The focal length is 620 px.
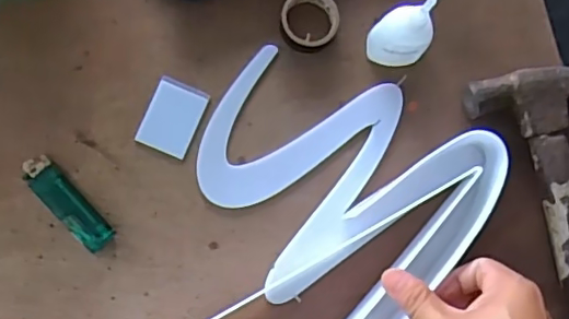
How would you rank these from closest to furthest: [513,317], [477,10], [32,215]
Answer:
1. [513,317]
2. [32,215]
3. [477,10]

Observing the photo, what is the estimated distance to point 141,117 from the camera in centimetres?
46.9

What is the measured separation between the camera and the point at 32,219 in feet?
1.48

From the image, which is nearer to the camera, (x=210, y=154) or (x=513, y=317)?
(x=513, y=317)

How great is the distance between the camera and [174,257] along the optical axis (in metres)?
0.46

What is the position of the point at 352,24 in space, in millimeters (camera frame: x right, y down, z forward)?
(54, -107, 493)

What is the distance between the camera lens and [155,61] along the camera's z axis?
1.557 feet

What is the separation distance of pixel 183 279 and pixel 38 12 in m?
0.23

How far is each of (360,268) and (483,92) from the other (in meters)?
0.16

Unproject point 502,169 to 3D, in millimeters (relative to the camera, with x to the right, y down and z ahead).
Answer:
(160, 8, 451)

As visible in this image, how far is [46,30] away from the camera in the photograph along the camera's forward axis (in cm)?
48.0

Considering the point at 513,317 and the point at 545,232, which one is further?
the point at 545,232

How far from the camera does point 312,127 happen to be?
48.2 cm

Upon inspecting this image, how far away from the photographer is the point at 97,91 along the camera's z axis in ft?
1.54

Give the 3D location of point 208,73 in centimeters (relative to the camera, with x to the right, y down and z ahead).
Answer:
(-5.9, -6.7, 48.3)

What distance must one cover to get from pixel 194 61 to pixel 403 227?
20.6 cm

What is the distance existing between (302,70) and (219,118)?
7.5cm

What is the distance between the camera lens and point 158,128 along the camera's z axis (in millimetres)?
468

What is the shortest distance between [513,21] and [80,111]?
35.1cm

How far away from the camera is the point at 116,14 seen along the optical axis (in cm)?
47.9

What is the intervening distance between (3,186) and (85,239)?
7.3 centimetres

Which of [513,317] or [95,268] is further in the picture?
[95,268]

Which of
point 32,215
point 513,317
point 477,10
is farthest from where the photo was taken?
point 477,10
